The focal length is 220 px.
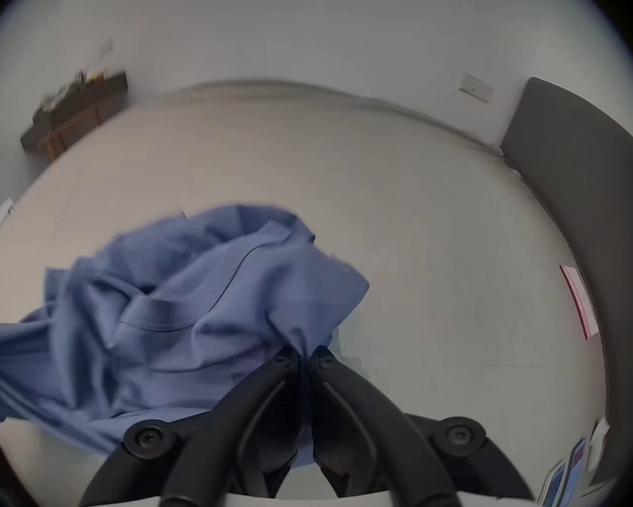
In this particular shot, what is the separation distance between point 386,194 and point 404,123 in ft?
1.693

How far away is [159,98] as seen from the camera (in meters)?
0.797

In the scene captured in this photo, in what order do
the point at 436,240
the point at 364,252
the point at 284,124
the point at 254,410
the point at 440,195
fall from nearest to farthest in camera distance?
1. the point at 254,410
2. the point at 364,252
3. the point at 436,240
4. the point at 440,195
5. the point at 284,124

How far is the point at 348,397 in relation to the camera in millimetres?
66

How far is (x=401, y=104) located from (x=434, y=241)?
0.938 m

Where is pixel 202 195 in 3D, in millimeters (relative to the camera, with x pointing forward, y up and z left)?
(287, 88, 169)

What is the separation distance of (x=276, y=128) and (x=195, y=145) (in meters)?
0.196

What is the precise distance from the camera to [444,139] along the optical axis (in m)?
0.640

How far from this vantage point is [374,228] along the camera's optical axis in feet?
0.929

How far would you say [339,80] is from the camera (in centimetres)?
80.6

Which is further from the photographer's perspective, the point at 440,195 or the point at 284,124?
the point at 284,124

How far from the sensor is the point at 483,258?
0.281 m

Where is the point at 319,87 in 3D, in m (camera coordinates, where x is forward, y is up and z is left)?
(0.837, 0.786, -0.025)

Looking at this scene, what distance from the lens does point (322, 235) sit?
0.864 feet

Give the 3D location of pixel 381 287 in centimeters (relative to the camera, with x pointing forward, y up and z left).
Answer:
(23.0, -3.6, -7.2)

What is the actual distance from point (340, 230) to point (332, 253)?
0.040 m

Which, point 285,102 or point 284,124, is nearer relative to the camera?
point 284,124

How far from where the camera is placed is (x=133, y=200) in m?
0.271

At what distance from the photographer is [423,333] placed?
0.660ft

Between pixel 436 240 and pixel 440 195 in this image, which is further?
pixel 440 195

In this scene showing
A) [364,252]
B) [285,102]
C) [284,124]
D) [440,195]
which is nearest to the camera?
[364,252]

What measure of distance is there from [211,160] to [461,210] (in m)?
0.480

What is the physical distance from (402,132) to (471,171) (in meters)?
0.235
